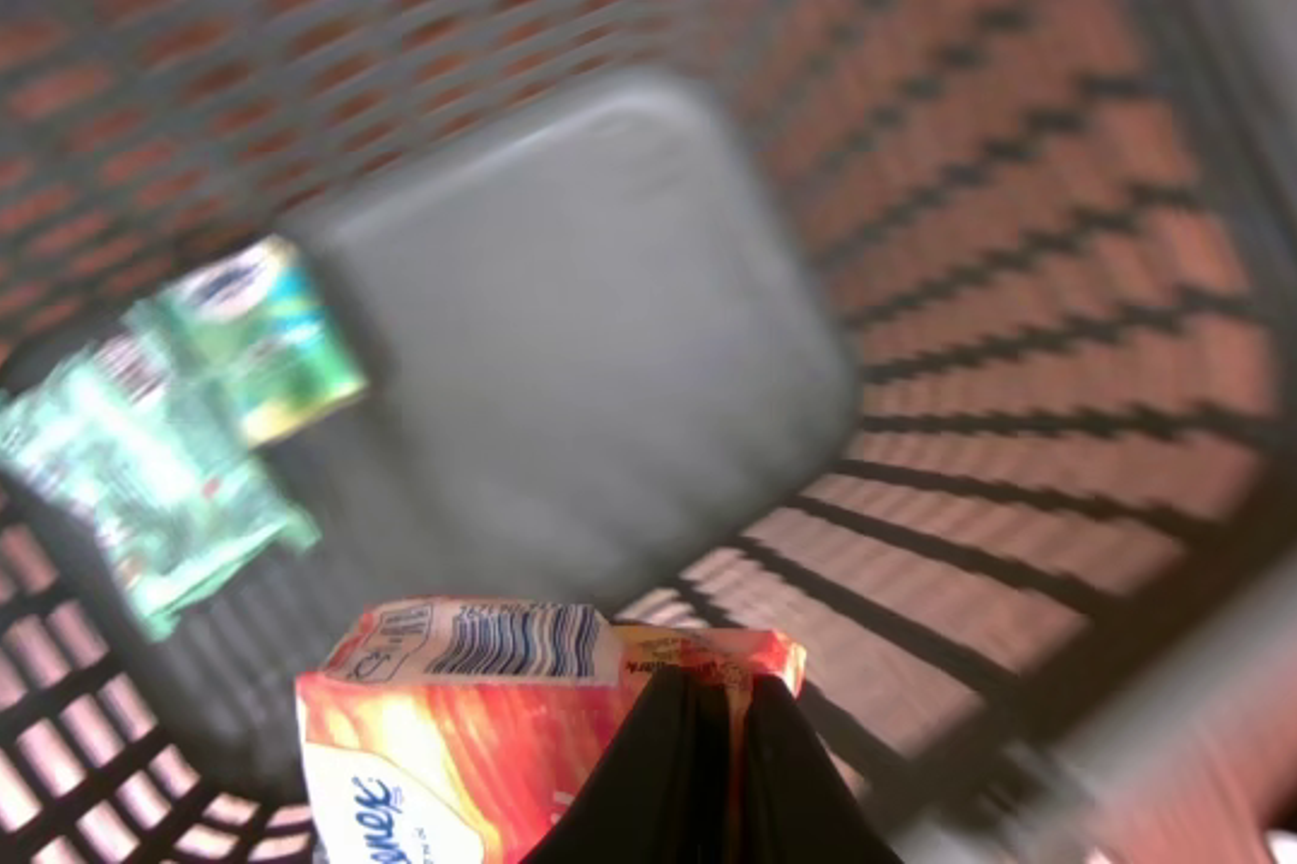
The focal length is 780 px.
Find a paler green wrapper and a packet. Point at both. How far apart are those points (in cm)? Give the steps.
Paler green wrapper: at (114, 439), depth ≈ 31.4 cm
Packet: at (241, 309), depth ≈ 32.0 cm
Gap across the image ≈ 7.2 cm
Depth gap = 32.0 − 31.4 = 0.6 cm
Total distance = √(gap across the image² + depth gap²) = √(7.2² + 0.6²) = 7.2 cm
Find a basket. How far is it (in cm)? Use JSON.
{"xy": [1098, 432], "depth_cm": 26.7}
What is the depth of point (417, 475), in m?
0.364
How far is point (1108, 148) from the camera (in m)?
0.229
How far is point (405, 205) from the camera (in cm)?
36.3
